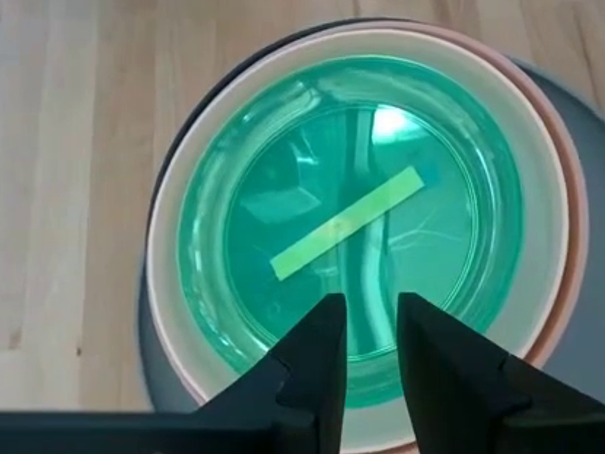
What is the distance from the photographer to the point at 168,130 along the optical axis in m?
0.310

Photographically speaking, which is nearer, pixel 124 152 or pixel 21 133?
pixel 124 152

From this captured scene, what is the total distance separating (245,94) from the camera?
0.777 ft

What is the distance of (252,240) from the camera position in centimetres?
22.7

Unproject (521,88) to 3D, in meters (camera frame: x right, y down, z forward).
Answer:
(0.087, -0.055, 0.185)

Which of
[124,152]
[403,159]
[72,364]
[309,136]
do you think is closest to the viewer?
[403,159]

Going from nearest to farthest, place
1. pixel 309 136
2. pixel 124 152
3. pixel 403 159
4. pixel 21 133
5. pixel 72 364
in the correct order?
pixel 403 159 → pixel 309 136 → pixel 72 364 → pixel 124 152 → pixel 21 133

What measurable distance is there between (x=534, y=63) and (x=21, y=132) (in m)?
0.343

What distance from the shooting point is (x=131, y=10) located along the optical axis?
1.149 feet

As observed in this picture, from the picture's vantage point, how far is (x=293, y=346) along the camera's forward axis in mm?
77

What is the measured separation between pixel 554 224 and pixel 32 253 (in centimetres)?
30.8

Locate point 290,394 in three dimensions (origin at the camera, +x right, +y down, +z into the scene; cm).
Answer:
(-0.1, 2.2, 6.1)

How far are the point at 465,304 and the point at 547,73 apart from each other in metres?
0.145

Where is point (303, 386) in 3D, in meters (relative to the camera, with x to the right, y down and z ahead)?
(0.000, 0.022, 0.064)

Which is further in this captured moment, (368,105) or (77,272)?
(77,272)

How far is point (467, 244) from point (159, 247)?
0.141 metres

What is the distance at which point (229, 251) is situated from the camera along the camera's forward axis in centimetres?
22.8

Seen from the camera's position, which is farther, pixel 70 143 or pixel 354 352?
pixel 70 143

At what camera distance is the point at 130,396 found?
0.267 meters

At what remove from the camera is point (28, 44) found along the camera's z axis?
374mm

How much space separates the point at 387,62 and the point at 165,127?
0.160 m

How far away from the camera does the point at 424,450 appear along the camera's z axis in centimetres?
8.4

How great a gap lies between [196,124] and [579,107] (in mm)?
187
